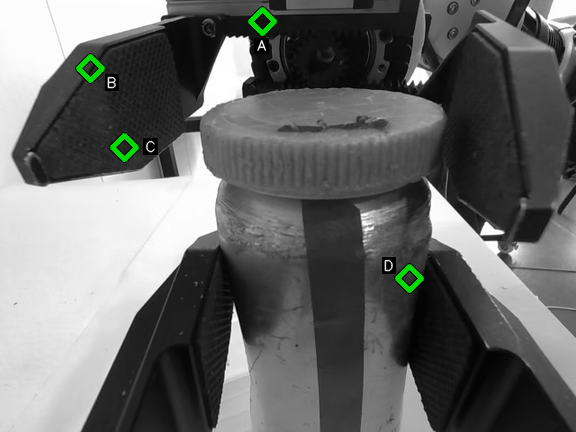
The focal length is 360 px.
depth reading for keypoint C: 7.3cm
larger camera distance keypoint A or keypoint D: keypoint A
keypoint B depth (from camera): 6.4cm
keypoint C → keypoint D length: 6.3cm
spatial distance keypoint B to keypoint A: 5.6cm
